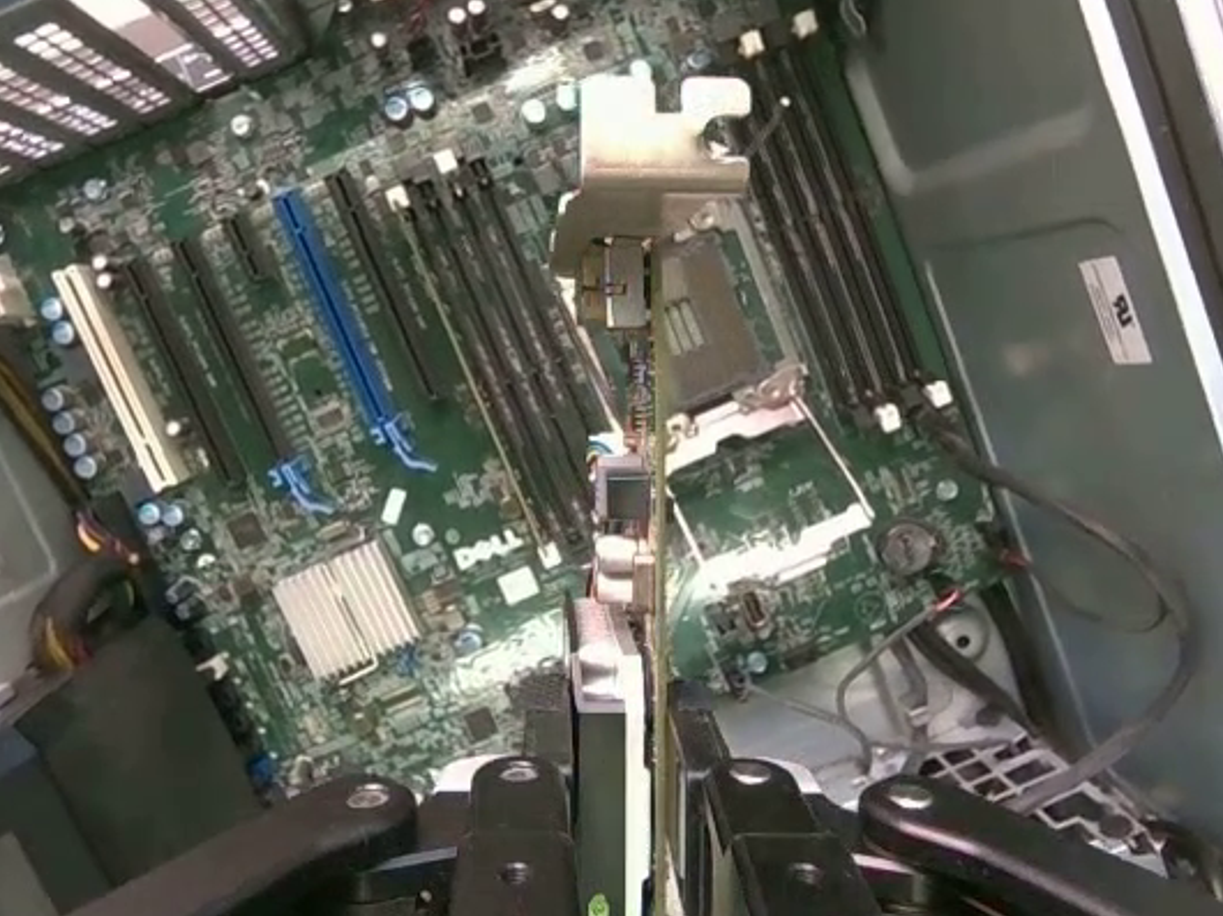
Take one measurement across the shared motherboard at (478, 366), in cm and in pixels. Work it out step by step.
True size ≈ 30.9 cm
Opposite edges: (125, 500), (889, 211)
Size in pixels = √((889 - 125)² + (500 - 211)²) = 817 px
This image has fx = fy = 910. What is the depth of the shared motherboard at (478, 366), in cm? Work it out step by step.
Depth = focal length × true size / size in pixels = 910 × 30.9 / 817 = 34.4 cm
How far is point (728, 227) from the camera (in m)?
0.340
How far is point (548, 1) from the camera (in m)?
0.325
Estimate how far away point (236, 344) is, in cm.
33.1
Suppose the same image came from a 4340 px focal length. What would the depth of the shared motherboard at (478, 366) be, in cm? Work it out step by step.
Depth = focal length × true size / size in pixels = 4340 × 30.9 / 817 = 164.1 cm
